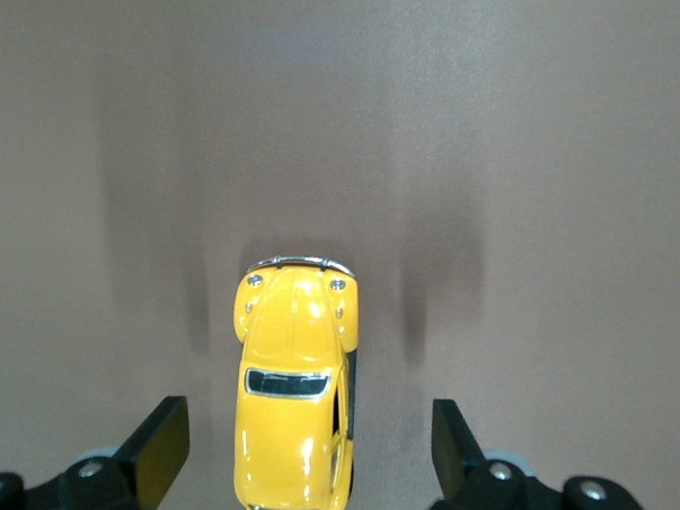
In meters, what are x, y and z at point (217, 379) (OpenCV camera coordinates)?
(-0.052, 0.053, 0.186)

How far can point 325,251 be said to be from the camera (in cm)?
17.7

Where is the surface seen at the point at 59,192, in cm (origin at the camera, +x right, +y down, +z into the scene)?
(-11.6, -2.6, 18.0)

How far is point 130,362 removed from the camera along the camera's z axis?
186mm

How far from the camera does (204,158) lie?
0.575 feet

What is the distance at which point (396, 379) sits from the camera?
7.13 inches

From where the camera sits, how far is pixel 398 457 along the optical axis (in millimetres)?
184

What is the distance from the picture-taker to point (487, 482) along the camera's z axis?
102 millimetres

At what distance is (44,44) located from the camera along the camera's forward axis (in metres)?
0.174

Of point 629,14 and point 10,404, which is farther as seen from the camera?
point 10,404

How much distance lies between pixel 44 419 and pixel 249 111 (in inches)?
6.31

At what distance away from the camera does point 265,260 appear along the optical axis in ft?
0.587

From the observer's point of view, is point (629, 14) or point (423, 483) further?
point (423, 483)

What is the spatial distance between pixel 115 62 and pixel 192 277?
0.091 m

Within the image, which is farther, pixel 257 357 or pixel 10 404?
pixel 10 404

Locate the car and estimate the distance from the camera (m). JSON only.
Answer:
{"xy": [294, 386], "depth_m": 0.155}

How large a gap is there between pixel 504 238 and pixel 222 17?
140 millimetres

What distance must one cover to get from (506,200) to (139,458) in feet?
0.493
